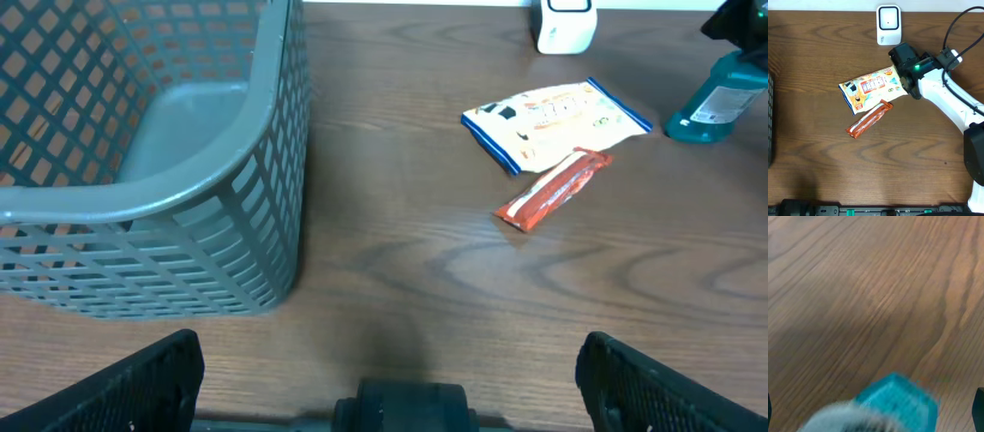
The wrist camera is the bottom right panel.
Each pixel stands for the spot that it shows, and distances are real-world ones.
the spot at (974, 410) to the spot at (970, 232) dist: 27 centimeters
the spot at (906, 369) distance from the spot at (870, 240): 18 centimeters
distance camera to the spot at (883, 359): 24 centimeters
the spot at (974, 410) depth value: 10 centimeters
